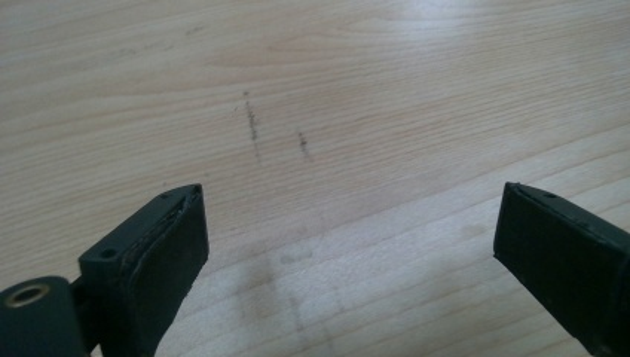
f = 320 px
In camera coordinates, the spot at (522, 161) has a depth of 0.14m.
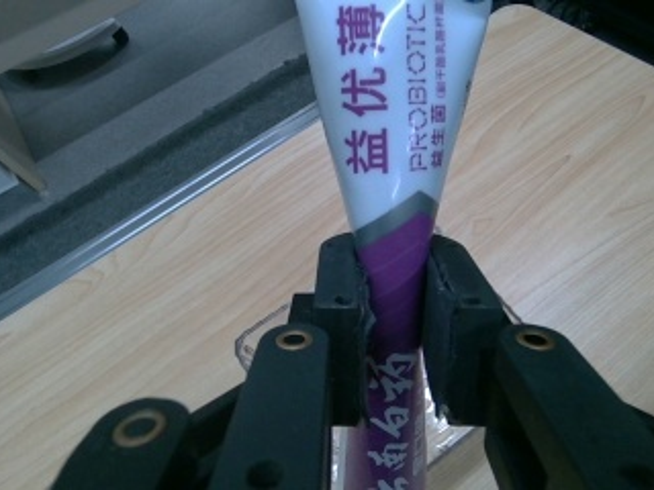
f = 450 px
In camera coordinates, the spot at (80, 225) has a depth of 1.22m.
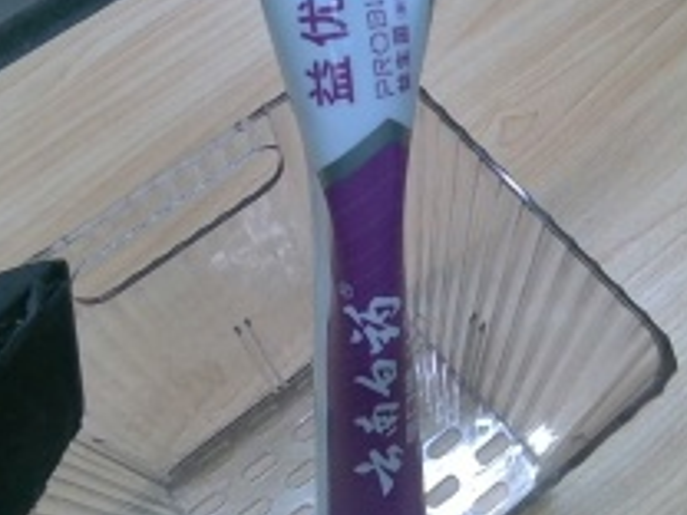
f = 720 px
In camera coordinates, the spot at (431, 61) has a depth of 0.30m.
